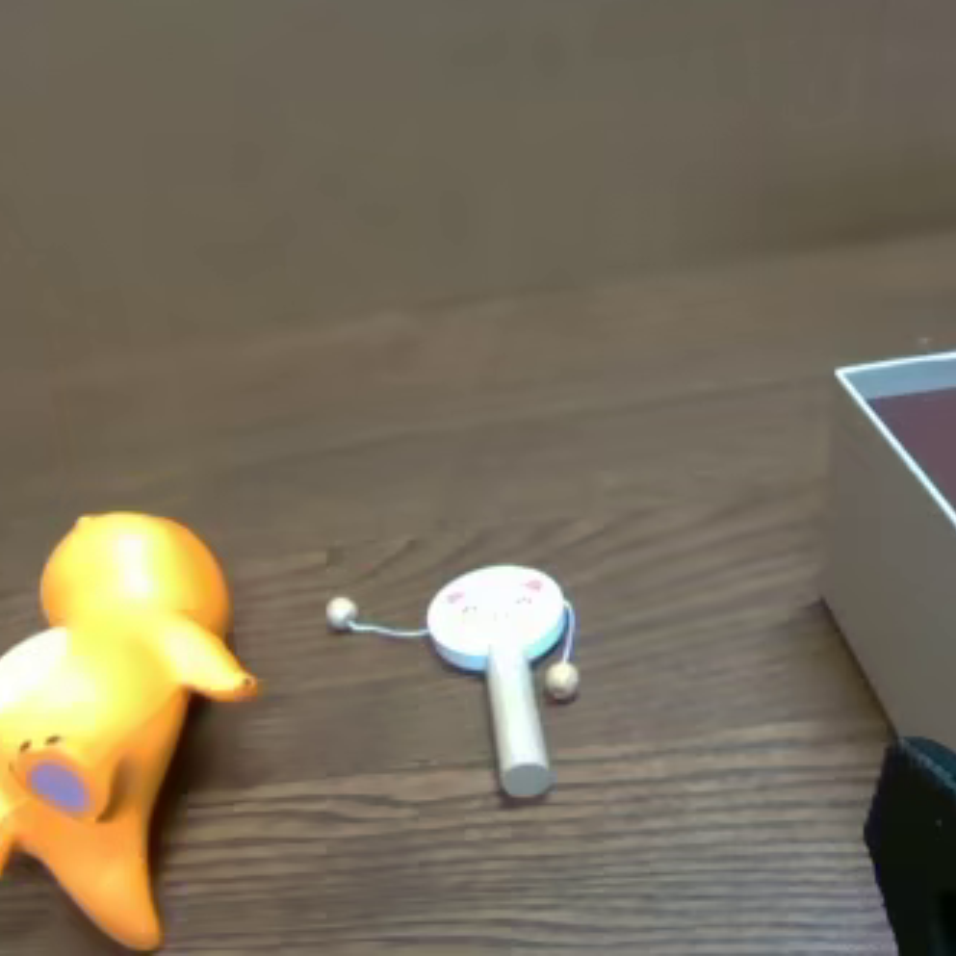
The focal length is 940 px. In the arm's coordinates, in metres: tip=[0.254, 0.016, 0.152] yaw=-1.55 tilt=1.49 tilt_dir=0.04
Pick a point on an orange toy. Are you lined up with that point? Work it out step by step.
Orange toy: pixel (76, 709)
Spot straight below the gripper: below the picture
Error right in the picture ≈ -0.109 m
Error up in the picture ≈ 0.110 m
Picture right, in the arm's axes = (cos(yaw), sin(yaw)) = (cos(-1.55), sin(-1.55)) = (0.021, -1.000)
Picture up, in the arm's axes = (-sin(yaw), cos(yaw)) = (1.000, 0.021)
Move = error right × picture right + error up × picture up = -0.109 × (0.021, -1.000) + 0.110 × (1.000, 0.021) = (0.108, 0.111) m
Target = tip + move = (0.254, 0.016) + (0.108, 0.111) = (0.362, 0.127) m
Distance to move = √(0.108² + 0.111²) = 0.155 m
Lined up (within 0.02 m)? 0.155 ≥ 0.02, so no
